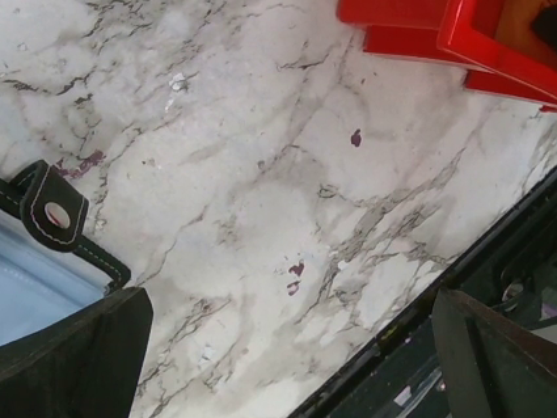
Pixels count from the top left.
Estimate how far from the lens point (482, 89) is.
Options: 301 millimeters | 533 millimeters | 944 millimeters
301 millimeters

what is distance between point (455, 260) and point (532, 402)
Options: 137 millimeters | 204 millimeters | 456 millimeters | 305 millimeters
305 millimeters

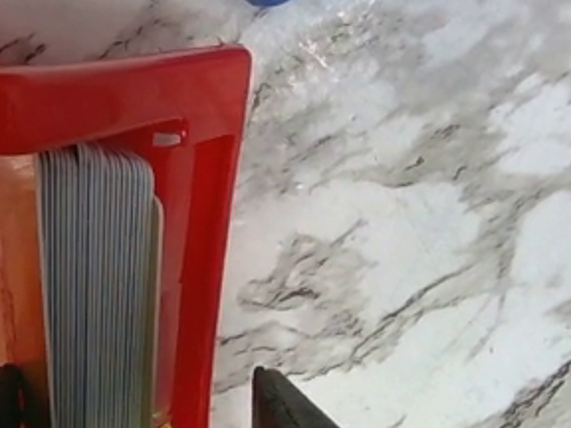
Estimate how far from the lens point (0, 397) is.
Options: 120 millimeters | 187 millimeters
120 millimeters

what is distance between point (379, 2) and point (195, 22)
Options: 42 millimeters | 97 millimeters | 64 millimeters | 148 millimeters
42 millimeters

